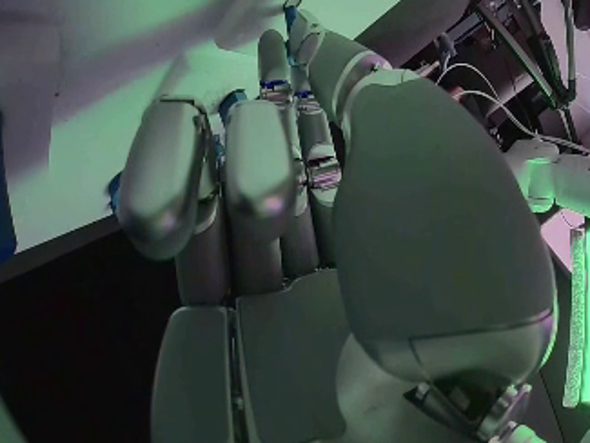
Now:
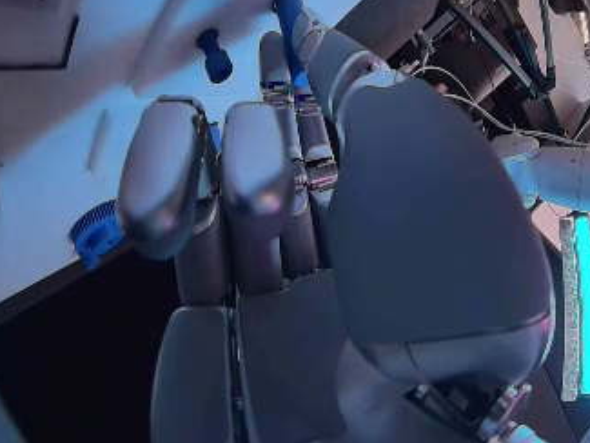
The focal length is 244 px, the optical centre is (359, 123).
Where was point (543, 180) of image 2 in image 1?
[560, 185]
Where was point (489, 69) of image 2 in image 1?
[512, 75]
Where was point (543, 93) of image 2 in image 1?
[563, 104]
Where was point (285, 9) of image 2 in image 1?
moved
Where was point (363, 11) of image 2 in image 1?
[409, 4]
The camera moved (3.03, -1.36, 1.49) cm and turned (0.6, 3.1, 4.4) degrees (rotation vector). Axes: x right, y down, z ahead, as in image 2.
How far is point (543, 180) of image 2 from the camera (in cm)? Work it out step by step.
In image 1: (560, 185)
Lens distortion: too large to triangulate
Depth by eye ≈ 37.1 cm
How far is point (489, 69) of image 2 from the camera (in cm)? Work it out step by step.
In image 1: (512, 75)
Lens distortion: too large to triangulate
Depth by eye ≈ 131.9 cm
